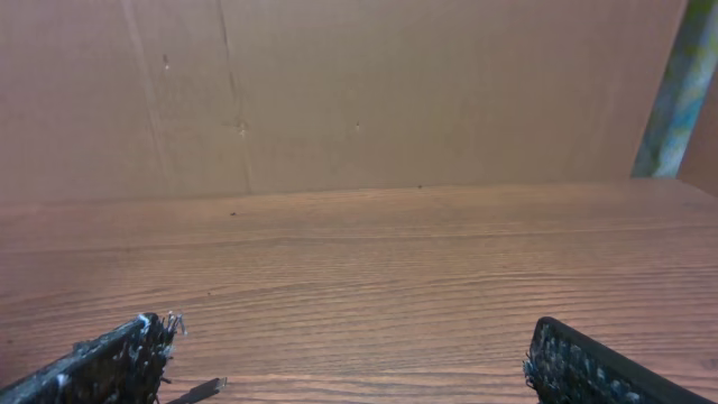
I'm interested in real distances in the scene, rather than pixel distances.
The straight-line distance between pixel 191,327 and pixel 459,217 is 371 millimetres.
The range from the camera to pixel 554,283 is 387 millimetres.
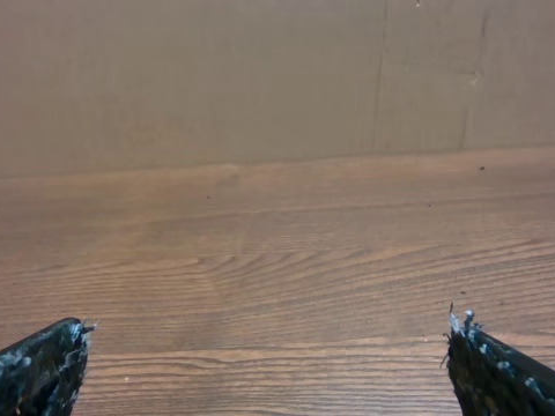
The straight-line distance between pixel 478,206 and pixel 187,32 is 454 millimetres.
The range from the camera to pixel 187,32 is 530 millimetres.
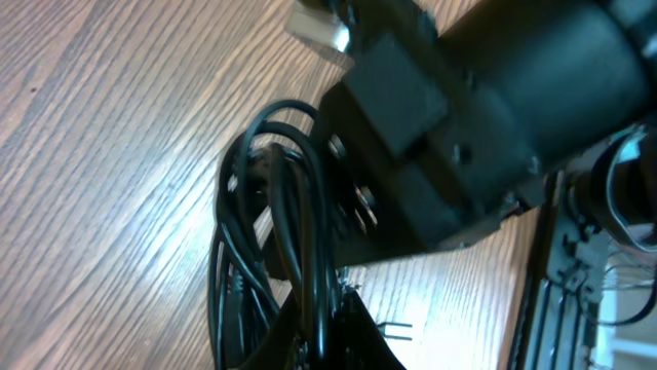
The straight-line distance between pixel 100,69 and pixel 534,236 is 450 millimetres.
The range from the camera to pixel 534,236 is 359 millimetres.
